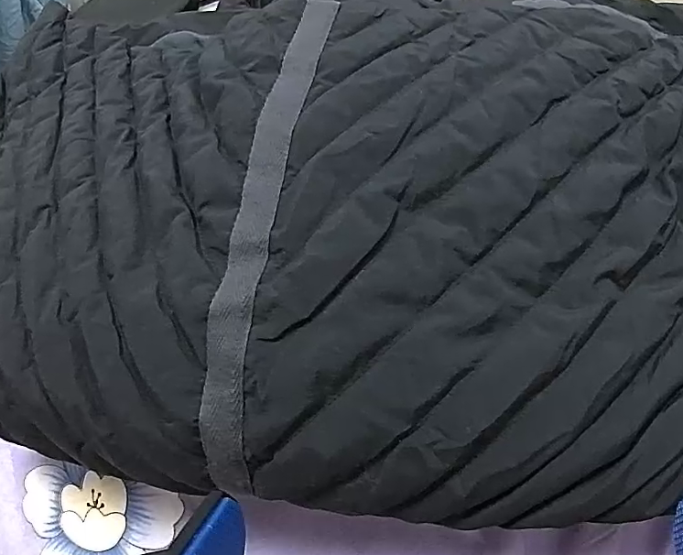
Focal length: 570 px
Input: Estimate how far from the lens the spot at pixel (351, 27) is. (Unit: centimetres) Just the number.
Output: 23.8
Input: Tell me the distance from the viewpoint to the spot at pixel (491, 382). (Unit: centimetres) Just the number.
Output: 17.7
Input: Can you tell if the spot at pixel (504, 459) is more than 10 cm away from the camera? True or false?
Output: True.
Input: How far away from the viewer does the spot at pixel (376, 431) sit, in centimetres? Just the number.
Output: 17.8
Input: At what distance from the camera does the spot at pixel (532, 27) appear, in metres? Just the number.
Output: 0.217
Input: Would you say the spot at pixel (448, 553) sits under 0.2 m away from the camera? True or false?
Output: False.
